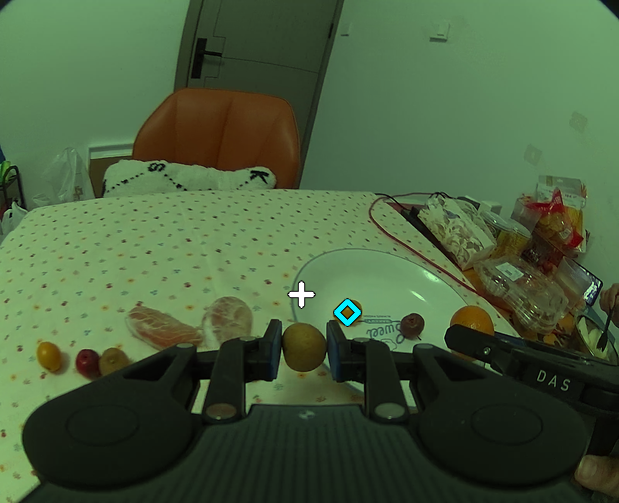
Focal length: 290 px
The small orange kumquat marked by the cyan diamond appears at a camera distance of 274 mm.
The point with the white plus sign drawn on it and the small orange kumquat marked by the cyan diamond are 50 mm apart.
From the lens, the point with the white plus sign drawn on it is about 263 mm away.
